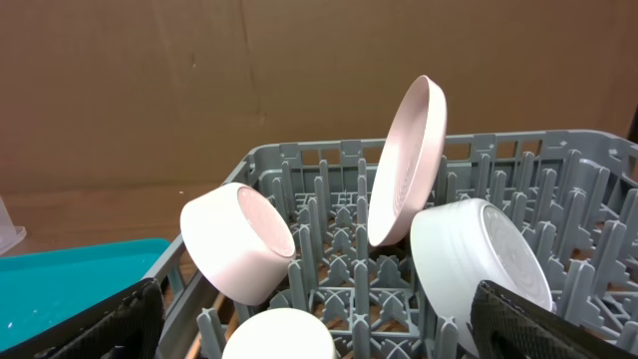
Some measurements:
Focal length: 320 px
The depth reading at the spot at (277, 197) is 0.45 m.
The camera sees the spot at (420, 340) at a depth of 0.26 m.
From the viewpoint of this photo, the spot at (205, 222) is 0.26 m away.
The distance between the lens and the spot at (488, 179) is 0.46 m.
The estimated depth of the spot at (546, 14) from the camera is 0.49 m.
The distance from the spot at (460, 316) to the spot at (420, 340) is 0.08 m.
